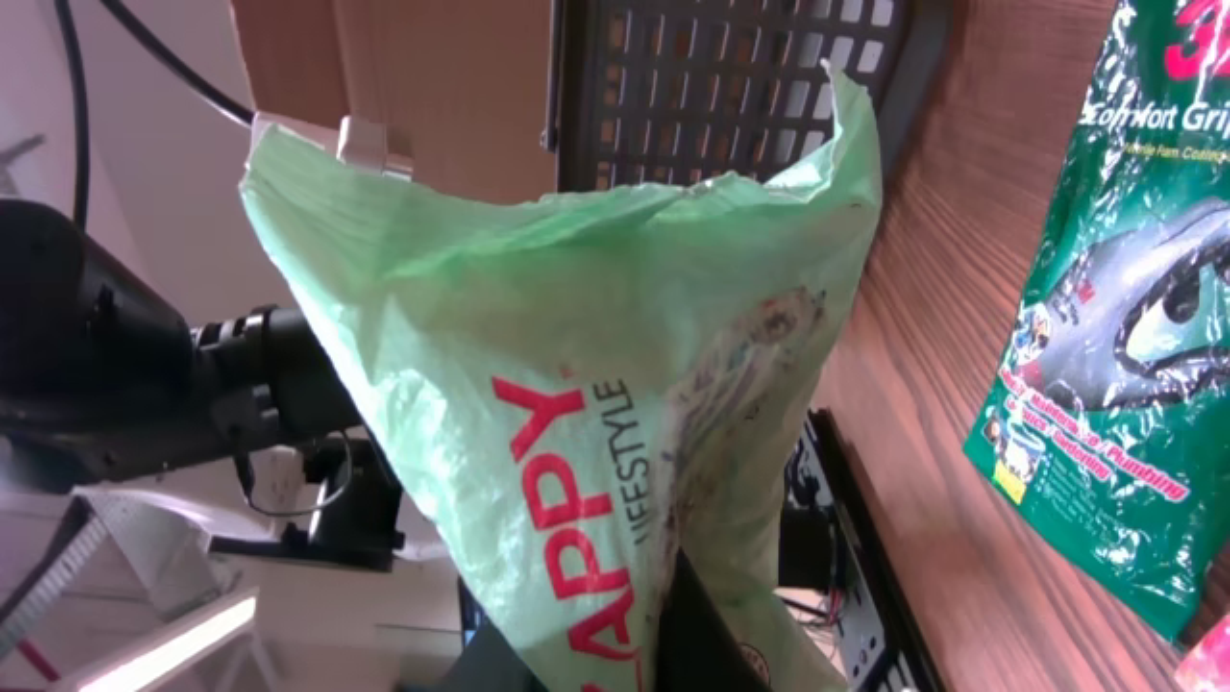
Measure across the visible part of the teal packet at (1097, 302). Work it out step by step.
Real span ≈ 22.6 cm
Edges: (1097, 66), (1097, 577)
Span in pixels = 577 − 66 = 511 px
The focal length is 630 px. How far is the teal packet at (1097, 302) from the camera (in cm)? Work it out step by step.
Depth = focal length × real span / span in pixels = 630 × 22.6 / 511 = 27.9 cm
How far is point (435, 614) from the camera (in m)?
3.389
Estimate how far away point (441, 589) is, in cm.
334.8
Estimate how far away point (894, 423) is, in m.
0.468
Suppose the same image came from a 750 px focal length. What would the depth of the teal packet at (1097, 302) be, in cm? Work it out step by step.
Depth = focal length × real span / span in pixels = 750 × 22.6 / 511 = 33.2 cm
